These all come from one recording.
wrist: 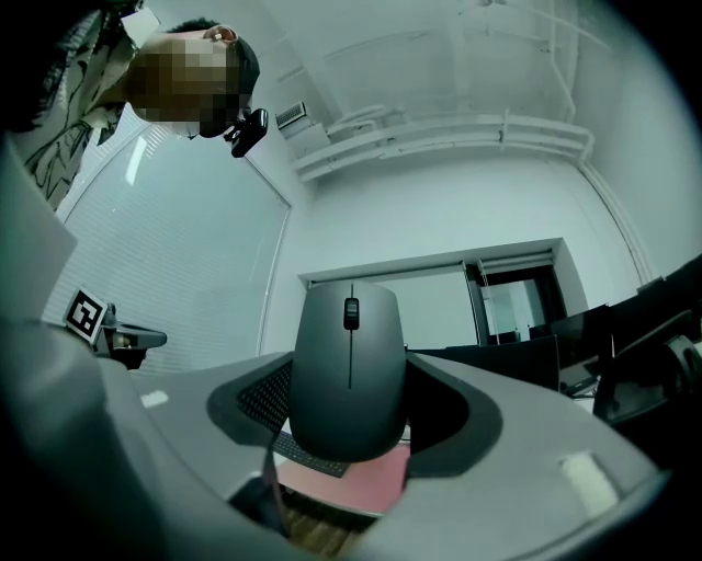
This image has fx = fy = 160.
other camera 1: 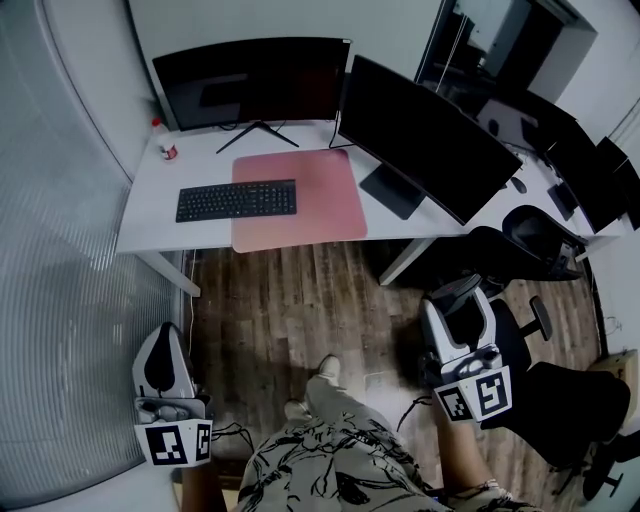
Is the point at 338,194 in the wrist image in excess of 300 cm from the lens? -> nope
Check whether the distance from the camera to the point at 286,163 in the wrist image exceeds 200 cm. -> nope
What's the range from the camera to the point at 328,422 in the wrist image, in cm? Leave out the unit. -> 8
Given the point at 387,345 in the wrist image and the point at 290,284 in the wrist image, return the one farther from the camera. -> point at 290,284 in the wrist image
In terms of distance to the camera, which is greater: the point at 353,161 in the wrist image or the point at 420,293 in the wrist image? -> point at 353,161 in the wrist image
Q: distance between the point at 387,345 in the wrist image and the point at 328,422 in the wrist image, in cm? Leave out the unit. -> 6
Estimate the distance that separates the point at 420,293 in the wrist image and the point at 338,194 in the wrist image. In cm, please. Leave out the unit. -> 130
